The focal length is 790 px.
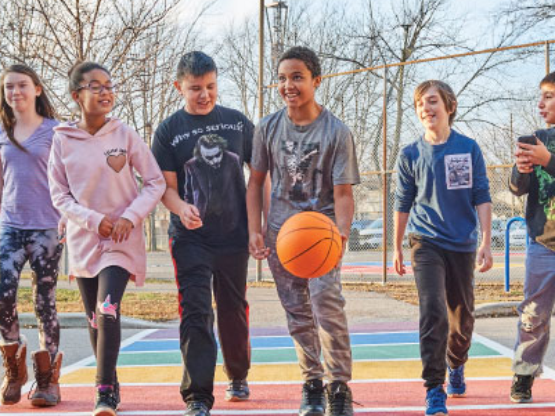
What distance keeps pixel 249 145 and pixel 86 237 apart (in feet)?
3.78

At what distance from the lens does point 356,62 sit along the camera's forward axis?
35.2 metres

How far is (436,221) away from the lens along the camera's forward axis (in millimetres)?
4848

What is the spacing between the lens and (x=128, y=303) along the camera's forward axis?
12.2 meters

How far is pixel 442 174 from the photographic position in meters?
4.93

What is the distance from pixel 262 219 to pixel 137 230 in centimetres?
77

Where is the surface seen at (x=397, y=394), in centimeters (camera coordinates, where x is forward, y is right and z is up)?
(533, 82, -127)

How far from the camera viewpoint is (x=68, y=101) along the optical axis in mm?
14401

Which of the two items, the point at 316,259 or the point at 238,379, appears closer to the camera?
the point at 316,259

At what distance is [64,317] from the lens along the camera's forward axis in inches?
404

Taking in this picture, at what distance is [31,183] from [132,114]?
1211cm

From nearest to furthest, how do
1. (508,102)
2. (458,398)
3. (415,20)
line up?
(458,398) < (508,102) < (415,20)

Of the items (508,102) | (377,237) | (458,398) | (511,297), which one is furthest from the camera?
(377,237)

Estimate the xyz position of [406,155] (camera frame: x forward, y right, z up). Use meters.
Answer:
(5.14, 0.84, 0.34)

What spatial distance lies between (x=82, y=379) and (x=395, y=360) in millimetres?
2668

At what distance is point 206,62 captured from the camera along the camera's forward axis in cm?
479

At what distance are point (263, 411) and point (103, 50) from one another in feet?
33.6

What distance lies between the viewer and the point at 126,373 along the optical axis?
6491mm

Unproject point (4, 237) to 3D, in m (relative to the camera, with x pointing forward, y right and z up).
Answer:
(5.18, -1.78, -0.19)

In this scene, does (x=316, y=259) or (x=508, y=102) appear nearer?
(x=316, y=259)

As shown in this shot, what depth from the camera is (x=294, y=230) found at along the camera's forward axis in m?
4.32

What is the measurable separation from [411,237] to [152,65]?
11.7m

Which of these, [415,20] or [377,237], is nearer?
[377,237]
